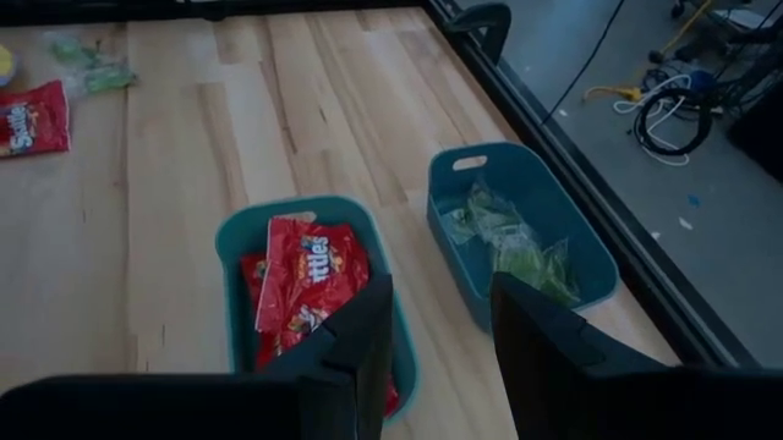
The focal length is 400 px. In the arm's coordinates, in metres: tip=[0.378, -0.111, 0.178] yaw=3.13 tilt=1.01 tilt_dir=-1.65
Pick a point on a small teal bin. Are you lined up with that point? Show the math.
Small teal bin: at (518, 176)
Going straight down, the gripper lands at: (378, 421)
Gap right in the picture ≈ 0.116 m
Gap up in the picture ≈ 0.196 m
Picture right, in the arm's axes = (cos(yaw), sin(yaw)) = (cos(3.13), sin(3.13)) = (-1.000, 0.012)
Picture up, in the arm's axes = (-sin(yaw), cos(yaw)) = (-0.012, -1.000)
Move = gap right × picture right + gap up × picture up = 0.116 × (-1.000, 0.012) + 0.196 × (-0.012, -1.000) = (-0.118, -0.195) m
Target = tip + move = (0.378, -0.111) + (-0.118, -0.195) = (0.260, -0.306) m
Distance to move = √((-0.118)² + (-0.195)²) = 0.228 m
Lined up (within 0.02 m)? 0.228 ≥ 0.02, so no
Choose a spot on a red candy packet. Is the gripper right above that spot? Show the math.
Red candy packet: at (33, 110)
Going straight down, the gripper lands at: (378, 421)
Gap right in the picture ≈ -0.323 m
Gap up in the picture ≈ 0.241 m
Picture right, in the arm's axes = (cos(yaw), sin(yaw)) = (cos(3.13), sin(3.13)) = (-1.000, 0.012)
Picture up, in the arm's axes = (-sin(yaw), cos(yaw)) = (-0.012, -1.000)
Move = gap right × picture right + gap up × picture up = -0.323 × (-1.000, 0.012) + 0.241 × (-0.012, -1.000) = (0.320, -0.245) m
Target = tip + move = (0.378, -0.111) + (0.320, -0.245) = (0.698, -0.356) m
Distance to move = √(0.320² + (-0.245)²) = 0.403 m
Lined up (within 0.02 m)? 0.403 ≥ 0.02, so no
